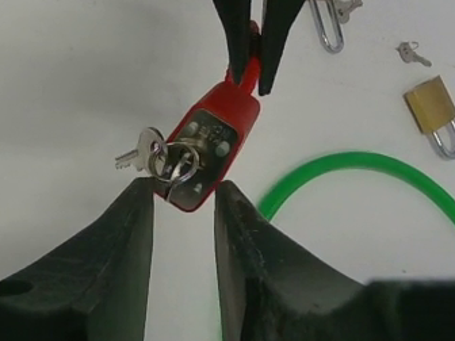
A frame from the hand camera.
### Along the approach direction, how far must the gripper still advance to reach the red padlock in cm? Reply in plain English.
1.4 cm or so.

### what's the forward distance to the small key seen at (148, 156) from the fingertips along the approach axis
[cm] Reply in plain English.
Approx. 1.0 cm.

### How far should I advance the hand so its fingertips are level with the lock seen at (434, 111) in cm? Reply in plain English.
Approx. 22.0 cm.

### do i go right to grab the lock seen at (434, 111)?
yes

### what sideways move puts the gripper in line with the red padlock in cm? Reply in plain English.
0.9 cm right or so.

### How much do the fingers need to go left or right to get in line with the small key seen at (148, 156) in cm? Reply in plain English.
Approximately 1.0 cm left.

